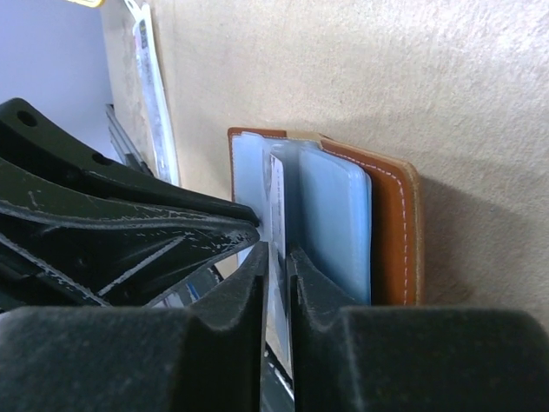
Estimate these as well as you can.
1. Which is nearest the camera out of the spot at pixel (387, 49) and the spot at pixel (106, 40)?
spot at pixel (387, 49)
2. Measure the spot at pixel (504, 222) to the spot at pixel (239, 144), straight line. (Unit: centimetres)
12.7
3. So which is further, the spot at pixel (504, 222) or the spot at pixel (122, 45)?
spot at pixel (122, 45)
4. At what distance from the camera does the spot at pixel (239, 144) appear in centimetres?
18.0
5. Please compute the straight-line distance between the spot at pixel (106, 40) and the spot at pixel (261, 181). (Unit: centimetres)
54.1
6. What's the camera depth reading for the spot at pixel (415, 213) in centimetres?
9.2
